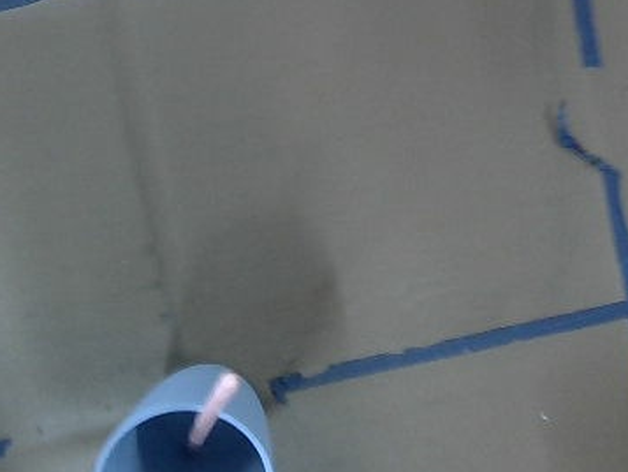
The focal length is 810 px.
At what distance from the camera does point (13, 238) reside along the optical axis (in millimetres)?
445

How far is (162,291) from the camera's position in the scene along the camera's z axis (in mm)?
450

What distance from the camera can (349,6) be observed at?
427 mm

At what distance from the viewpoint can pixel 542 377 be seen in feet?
1.503

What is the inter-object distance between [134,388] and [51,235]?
0.097 m

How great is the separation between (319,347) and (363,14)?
0.601 ft

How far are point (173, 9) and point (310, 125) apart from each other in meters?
0.095

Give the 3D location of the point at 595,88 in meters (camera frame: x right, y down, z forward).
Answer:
(0.151, -0.079, 0.434)

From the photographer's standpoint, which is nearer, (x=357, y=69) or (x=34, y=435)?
(x=357, y=69)

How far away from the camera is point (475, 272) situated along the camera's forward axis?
0.449 meters

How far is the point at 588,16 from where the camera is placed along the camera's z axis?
429 mm

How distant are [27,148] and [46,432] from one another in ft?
0.521

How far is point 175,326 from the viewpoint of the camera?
453 mm

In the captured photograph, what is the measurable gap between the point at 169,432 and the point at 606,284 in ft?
0.828

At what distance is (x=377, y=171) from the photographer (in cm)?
44.0

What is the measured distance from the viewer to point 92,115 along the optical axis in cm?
43.5

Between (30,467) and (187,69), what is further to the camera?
(30,467)

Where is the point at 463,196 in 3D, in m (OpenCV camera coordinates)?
(0.081, -0.022, 0.443)

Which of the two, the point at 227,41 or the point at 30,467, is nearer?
the point at 227,41

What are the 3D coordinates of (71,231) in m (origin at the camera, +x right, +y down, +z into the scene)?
(-0.133, -0.003, 0.445)

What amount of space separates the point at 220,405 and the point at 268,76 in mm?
174
